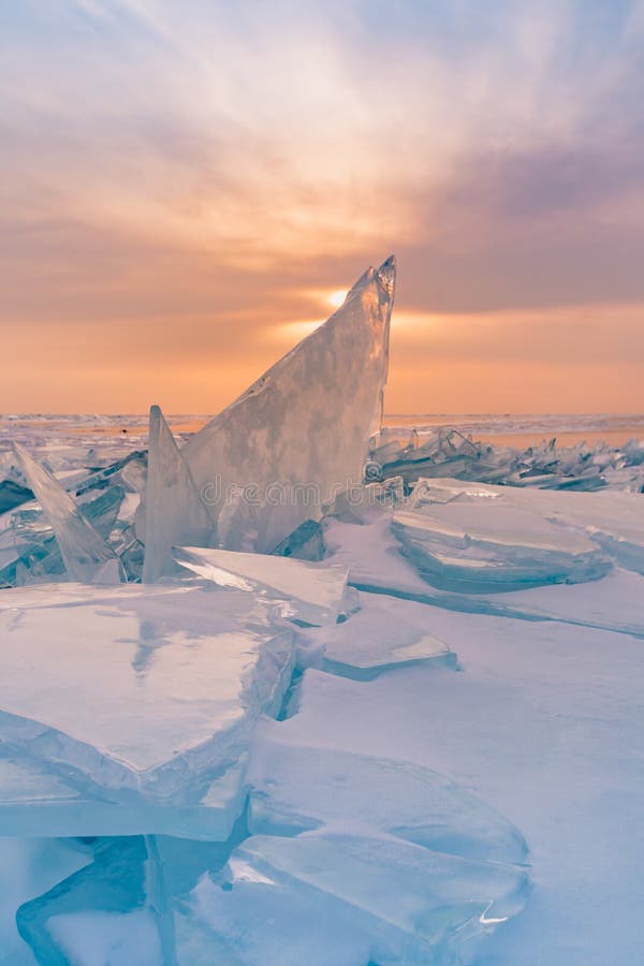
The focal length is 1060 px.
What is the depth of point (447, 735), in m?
2.457
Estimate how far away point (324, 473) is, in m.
3.995
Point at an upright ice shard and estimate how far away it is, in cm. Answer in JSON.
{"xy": [303, 421], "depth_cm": 392.2}
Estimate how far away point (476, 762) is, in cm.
236.9
